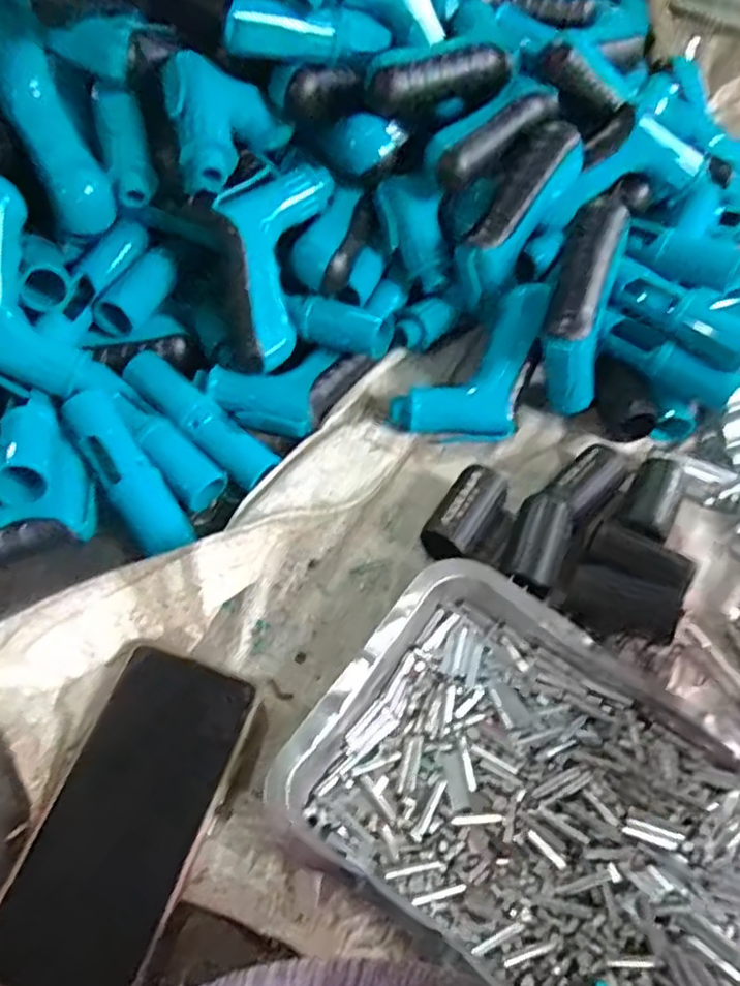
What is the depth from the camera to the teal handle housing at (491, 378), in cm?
49.9
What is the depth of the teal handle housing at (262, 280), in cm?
48.5
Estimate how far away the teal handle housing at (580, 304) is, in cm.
48.9
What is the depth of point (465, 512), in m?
0.44
